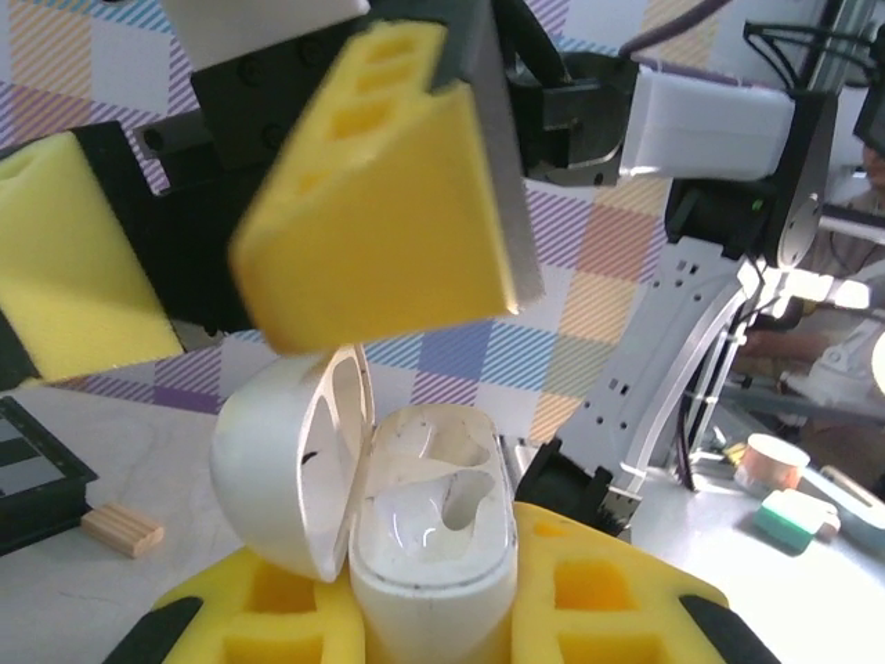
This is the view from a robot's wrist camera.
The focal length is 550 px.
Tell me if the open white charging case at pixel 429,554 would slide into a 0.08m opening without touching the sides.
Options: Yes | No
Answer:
Yes
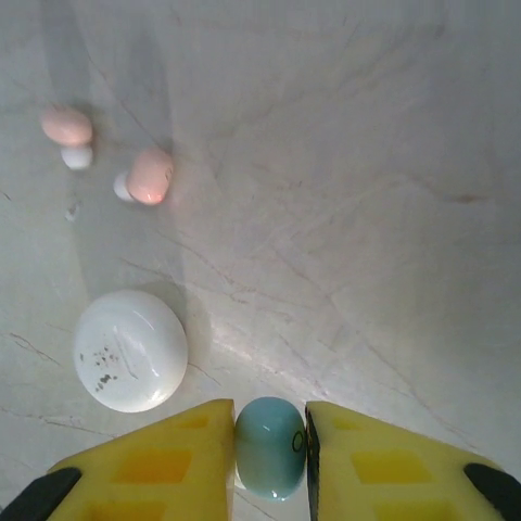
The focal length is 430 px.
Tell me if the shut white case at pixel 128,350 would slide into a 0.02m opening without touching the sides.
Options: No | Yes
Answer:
No
